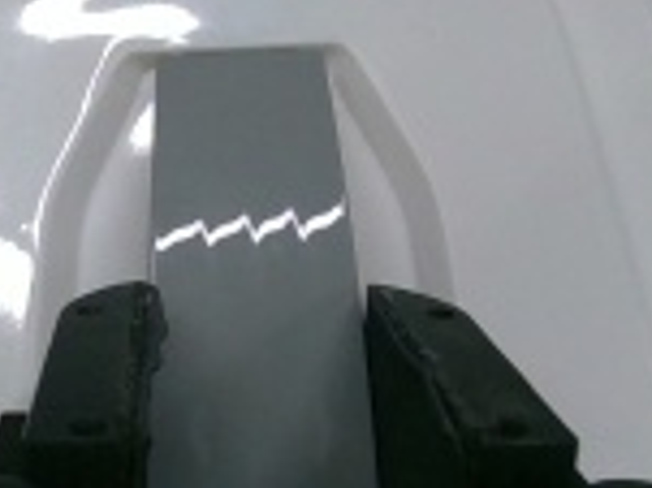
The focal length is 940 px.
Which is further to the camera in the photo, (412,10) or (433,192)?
(412,10)

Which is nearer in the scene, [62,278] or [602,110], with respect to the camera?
[62,278]

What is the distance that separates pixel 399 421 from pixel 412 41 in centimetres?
7.8

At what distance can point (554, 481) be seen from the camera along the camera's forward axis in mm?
75

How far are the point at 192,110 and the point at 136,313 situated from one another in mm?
36

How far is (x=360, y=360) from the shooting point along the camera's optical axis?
0.323ft

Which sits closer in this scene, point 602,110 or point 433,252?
point 433,252

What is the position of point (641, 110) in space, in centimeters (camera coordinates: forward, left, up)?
(14.8, -4.5, 1.9)

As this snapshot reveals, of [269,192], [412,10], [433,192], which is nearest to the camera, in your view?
[269,192]

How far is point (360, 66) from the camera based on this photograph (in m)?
0.145

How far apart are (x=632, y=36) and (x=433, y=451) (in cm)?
9.9

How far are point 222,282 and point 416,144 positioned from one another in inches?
1.86

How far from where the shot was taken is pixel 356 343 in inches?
3.92

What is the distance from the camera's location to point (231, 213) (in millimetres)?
106

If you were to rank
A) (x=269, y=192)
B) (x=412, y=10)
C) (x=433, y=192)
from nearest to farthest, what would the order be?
(x=269, y=192)
(x=433, y=192)
(x=412, y=10)

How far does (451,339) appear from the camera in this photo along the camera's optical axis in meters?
0.092

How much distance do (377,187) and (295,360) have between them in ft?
0.134

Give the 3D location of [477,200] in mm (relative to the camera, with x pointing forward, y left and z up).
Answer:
(132, -20, 6)

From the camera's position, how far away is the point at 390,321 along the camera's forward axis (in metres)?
0.095

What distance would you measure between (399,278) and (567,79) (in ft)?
0.155

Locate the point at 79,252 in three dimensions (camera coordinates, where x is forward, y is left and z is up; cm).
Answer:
(12.1, 3.3, -0.1)

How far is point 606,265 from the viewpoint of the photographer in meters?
0.128

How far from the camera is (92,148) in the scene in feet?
0.431
